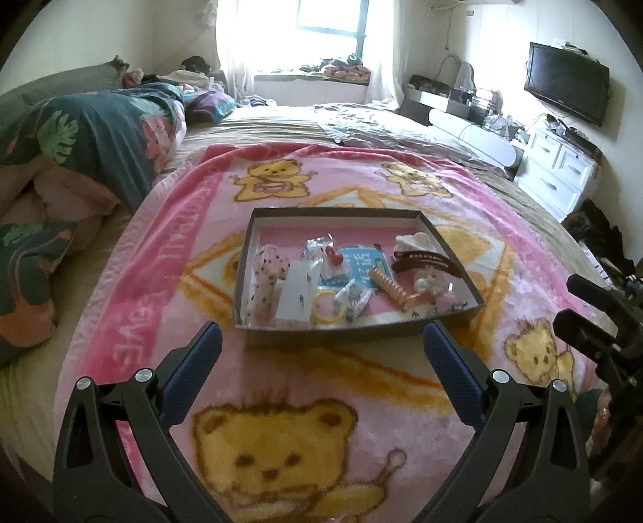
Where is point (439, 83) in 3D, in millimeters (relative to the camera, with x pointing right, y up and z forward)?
(1420, 2074, 2183)

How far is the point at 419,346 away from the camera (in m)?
0.26

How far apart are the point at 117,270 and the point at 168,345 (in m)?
0.18

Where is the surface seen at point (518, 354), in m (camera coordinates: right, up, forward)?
(0.272, -0.135, 0.241)

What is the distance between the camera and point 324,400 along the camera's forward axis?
20.8cm

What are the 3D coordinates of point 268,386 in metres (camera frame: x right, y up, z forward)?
(-0.052, -0.126, 0.214)

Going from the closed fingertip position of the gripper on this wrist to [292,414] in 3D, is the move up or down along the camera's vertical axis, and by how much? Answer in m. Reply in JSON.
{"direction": "down", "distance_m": 0.111}

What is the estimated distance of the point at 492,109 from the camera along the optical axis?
155.2 cm

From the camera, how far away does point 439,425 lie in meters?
0.18

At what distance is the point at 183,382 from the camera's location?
0.230 ft

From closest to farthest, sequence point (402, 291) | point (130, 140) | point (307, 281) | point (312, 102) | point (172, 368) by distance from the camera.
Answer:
point (172, 368) → point (307, 281) → point (402, 291) → point (130, 140) → point (312, 102)

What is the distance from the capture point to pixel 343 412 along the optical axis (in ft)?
0.65

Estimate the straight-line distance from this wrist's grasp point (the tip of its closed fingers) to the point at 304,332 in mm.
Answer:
105

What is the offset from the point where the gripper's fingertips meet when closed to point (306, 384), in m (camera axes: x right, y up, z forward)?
(-0.014, -0.091, 0.089)

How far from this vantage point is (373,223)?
1.412 ft

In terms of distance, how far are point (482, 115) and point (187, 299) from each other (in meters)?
2.55

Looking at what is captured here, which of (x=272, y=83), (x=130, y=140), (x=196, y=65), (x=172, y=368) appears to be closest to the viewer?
(x=172, y=368)

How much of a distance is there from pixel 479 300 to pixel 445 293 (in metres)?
0.05

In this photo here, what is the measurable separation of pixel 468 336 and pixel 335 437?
0.21m

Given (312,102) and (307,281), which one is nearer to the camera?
(307,281)

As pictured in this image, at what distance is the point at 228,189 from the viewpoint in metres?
0.51

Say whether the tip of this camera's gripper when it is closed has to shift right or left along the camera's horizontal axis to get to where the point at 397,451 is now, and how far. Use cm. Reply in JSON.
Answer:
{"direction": "right", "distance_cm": 7.0}

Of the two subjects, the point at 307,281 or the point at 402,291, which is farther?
the point at 402,291

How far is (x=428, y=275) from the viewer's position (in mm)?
311

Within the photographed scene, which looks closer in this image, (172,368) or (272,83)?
(172,368)

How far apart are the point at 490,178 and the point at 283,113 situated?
1129mm

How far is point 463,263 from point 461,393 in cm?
37.0
